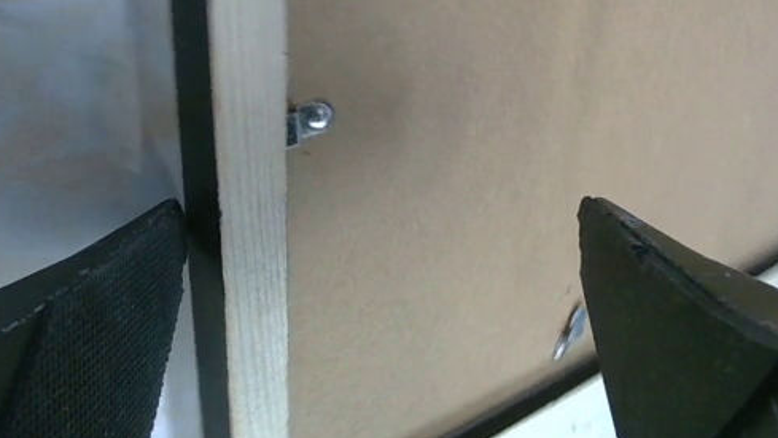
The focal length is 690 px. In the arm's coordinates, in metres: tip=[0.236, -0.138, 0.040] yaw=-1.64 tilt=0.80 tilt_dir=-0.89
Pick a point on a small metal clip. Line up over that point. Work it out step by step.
Small metal clip: at (311, 118)
Where the gripper would land: (317, 173)
Gap right in the picture ≈ -0.002 m
Gap up in the picture ≈ 0.015 m
Picture right, in the arm's axes = (cos(yaw), sin(yaw)) = (cos(-1.64), sin(-1.64)) = (-0.069, -0.998)
Picture up, in the arm's axes = (-sin(yaw), cos(yaw)) = (0.998, -0.069)
Move = gap right × picture right + gap up × picture up = -0.002 × (-0.069, -0.998) + 0.015 × (0.998, -0.069) = (0.015, 0.001) m
Goal = tip + move = (0.236, -0.138) + (0.015, 0.001) = (0.251, -0.137) m
Length of the move = √(0.015² + 0.001²) = 0.015 m
Lined up to begin with (within 0.02 m)? 0.015 < 0.02, so yes
